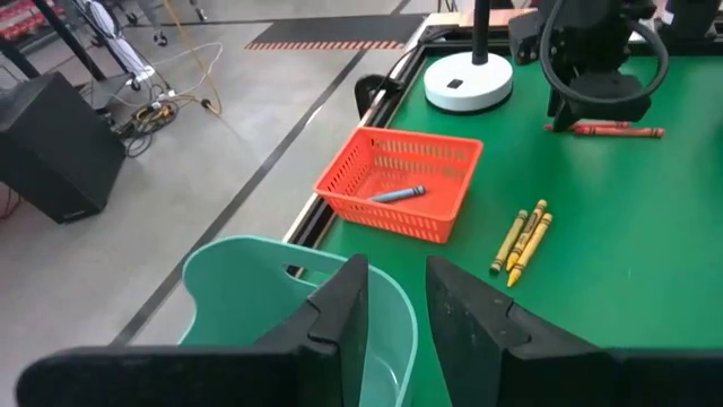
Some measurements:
If the blue crayon at pixel [415, 191] rolls and bumps the orange-red crayon at pixel [649, 131], does the orange-red crayon at pixel [649, 131] get pushed right or left as the camera sees it?
right
Taking horizontal pixel position as a number rising toward the right, does the yellow crayon at pixel [540, 230] score higher than the orange-red crayon at pixel [649, 131]?
no
From which side should air be blown at the yellow crayon at pixel [540, 230] to move it toward the photo's middle, right or left?
right
